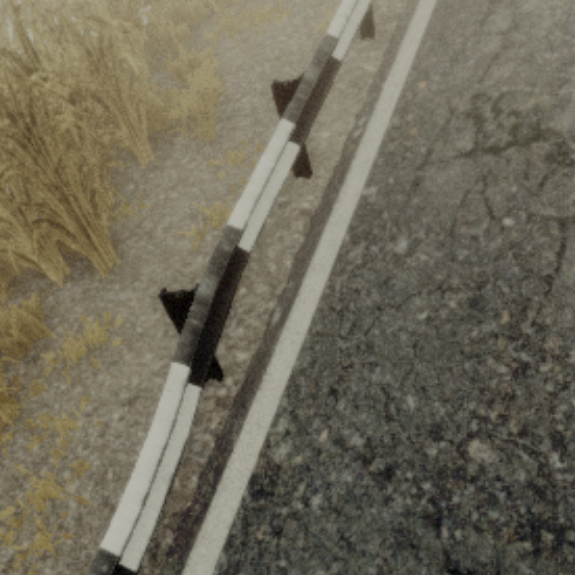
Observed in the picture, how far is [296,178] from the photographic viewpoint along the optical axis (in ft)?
18.4

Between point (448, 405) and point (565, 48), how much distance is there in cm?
330

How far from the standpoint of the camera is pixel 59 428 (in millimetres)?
4327

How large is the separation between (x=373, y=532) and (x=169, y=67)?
5392mm

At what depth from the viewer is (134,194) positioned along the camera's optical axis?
237 inches

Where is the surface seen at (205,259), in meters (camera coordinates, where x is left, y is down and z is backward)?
(0.68, -0.22, -5.26)

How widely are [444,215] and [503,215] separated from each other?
0.35 meters

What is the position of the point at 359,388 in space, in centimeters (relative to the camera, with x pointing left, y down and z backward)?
(-38, 59, -402)

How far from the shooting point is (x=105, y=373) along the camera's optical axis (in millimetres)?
4699

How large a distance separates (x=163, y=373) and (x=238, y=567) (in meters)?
1.54

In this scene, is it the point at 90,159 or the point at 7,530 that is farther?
the point at 90,159

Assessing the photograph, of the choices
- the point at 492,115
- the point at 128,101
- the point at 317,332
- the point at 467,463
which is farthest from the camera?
the point at 128,101

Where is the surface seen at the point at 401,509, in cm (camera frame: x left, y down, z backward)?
(-53, 111, -350)

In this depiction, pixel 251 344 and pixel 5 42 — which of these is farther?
pixel 5 42

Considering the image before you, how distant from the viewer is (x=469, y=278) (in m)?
4.36

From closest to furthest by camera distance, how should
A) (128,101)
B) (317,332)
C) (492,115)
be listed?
(317,332), (492,115), (128,101)

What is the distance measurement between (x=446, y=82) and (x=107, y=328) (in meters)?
3.40

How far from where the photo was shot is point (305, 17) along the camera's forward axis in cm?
739

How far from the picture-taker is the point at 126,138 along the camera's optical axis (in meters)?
5.89

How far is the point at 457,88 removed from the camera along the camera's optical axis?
5.66 metres

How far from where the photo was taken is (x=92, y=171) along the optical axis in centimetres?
564

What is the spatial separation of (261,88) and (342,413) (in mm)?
3895
